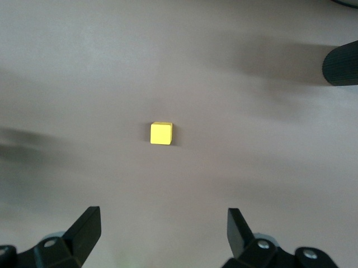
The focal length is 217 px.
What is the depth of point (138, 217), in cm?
64.2
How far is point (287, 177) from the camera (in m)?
0.597
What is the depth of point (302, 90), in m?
0.551
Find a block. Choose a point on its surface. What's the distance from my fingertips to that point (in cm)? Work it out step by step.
Where the fingertips would meet: at (166, 213), depth ≈ 16.4 cm
Block: at (161, 134), depth ≈ 53.7 cm
Forward = object depth − fingertip depth = 53.7 − 16.4 = 37.3 cm
Right of the fingertips ≈ -3.6 cm
Down from the fingertips ≈ -6.3 cm
Straight-line distance = √(forward² + right² + down²) = √(37.3² + (-3.6)² + (-6.3)²) = 38.0 cm
